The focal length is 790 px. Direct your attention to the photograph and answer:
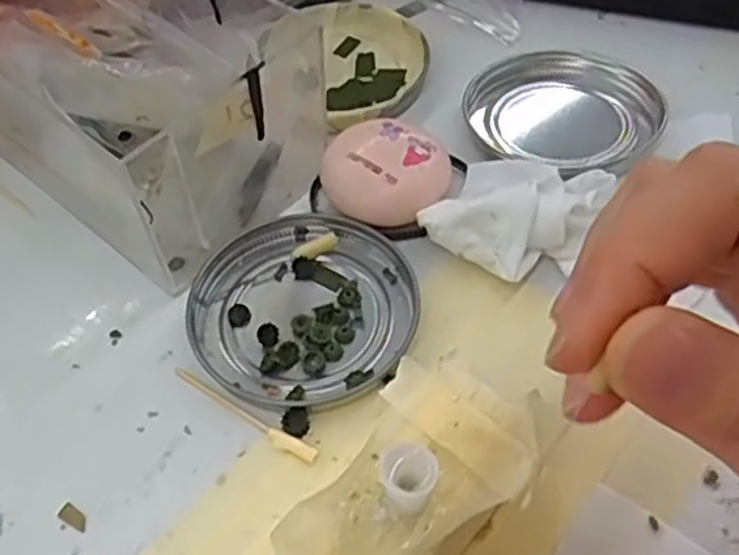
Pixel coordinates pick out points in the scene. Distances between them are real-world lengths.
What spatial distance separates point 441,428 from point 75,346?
0.455 ft

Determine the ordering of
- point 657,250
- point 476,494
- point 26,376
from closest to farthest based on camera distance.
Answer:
point 657,250 < point 476,494 < point 26,376

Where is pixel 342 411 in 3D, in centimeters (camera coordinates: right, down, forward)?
(-0.9, 4.4, 25.9)

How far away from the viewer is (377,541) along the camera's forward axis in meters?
0.20

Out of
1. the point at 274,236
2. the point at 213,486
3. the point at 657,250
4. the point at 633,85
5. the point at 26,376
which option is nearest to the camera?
the point at 657,250

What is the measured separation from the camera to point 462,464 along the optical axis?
0.698 ft

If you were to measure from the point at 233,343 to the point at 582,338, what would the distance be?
0.532 feet

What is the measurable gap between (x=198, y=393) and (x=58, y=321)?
0.06m

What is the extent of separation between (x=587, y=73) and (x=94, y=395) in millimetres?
246

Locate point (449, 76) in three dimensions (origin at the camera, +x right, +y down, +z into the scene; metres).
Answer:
(0.036, -0.091, 0.360)

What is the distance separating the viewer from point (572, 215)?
27.7 cm

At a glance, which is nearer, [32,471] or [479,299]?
[32,471]

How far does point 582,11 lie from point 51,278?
272 millimetres

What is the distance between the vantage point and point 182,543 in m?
0.24

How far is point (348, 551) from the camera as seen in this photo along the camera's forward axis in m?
0.20

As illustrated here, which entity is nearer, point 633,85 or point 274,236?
point 274,236

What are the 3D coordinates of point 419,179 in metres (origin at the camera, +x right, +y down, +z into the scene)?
(0.018, -0.036, 0.294)

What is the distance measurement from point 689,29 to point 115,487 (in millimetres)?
320

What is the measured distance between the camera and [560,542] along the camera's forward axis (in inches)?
8.98

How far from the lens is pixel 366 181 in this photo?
294 millimetres

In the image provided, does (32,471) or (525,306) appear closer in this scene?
(32,471)

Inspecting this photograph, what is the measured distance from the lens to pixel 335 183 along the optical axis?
0.30m

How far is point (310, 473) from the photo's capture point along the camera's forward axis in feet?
0.81
